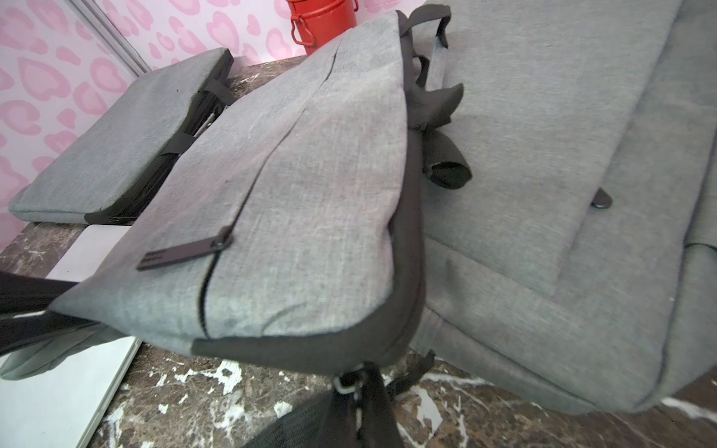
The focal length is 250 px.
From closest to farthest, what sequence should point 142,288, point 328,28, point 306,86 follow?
point 142,288
point 306,86
point 328,28

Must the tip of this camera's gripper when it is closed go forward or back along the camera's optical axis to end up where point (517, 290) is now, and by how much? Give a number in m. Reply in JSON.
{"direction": "forward", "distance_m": 0.046}

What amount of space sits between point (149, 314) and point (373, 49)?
0.243 meters

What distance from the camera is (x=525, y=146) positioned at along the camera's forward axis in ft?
0.586

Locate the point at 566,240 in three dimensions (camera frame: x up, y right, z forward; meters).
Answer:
(-0.008, 0.120, 0.143)

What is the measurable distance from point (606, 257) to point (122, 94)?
37.19 inches

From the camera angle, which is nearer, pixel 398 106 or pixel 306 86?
pixel 398 106

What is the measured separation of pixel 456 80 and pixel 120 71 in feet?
2.707

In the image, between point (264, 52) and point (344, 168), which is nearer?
point (344, 168)

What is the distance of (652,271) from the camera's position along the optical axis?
0.433 feet

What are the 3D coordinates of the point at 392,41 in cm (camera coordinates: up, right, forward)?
(15.2, 3.3, 22.3)

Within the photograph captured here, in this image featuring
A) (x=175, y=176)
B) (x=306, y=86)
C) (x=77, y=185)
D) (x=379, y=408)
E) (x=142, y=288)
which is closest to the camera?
(x=379, y=408)

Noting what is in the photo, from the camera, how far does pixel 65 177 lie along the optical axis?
0.434 meters

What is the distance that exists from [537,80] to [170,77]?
668 millimetres

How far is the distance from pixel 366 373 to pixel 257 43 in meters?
0.674

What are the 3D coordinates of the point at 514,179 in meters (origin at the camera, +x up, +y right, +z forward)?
(0.028, 0.106, 0.168)

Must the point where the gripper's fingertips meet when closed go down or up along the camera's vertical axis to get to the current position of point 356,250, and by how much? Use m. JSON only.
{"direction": "up", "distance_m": 0.043}

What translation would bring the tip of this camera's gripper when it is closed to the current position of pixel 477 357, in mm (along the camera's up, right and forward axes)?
(-19, 68, 47)

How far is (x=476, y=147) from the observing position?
0.633 feet

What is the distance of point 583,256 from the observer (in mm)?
142

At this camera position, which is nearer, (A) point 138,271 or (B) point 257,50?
(A) point 138,271

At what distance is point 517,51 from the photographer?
0.238 m

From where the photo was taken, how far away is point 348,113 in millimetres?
134

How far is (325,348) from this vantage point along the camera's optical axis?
6.9 centimetres

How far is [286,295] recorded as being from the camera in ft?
0.244

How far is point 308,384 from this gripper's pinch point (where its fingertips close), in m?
0.133

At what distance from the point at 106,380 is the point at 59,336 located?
0.181 metres
